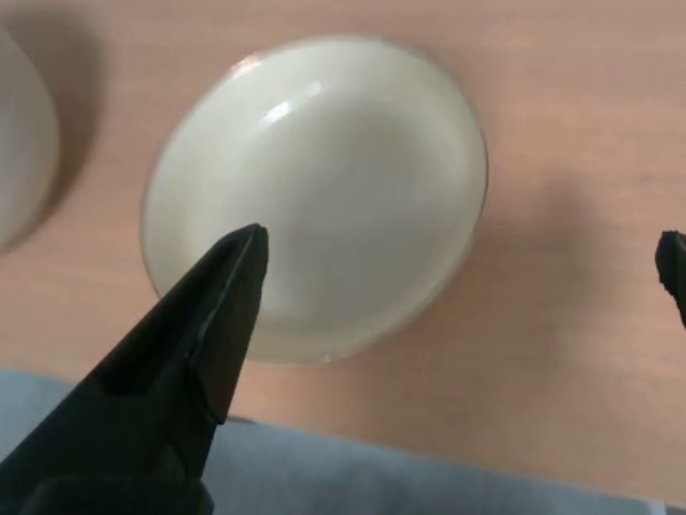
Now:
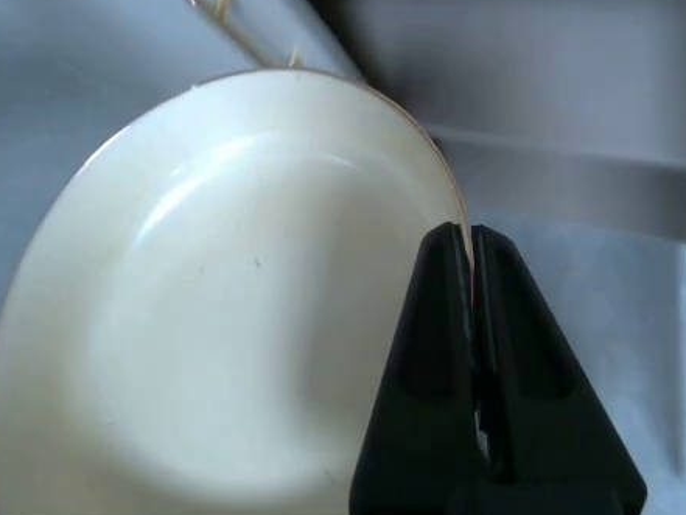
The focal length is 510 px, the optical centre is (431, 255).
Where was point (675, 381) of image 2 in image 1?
out of view
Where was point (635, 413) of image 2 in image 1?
out of view
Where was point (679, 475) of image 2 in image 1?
out of view
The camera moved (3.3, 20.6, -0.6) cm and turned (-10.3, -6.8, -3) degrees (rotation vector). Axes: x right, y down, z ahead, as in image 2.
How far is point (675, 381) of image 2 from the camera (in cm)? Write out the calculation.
Match in image 1: out of view, so can't triangulate
Depth ≈ 81.8 cm
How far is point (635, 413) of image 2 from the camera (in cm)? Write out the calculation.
Match in image 1: out of view, so can't triangulate
Depth ≈ 82.7 cm
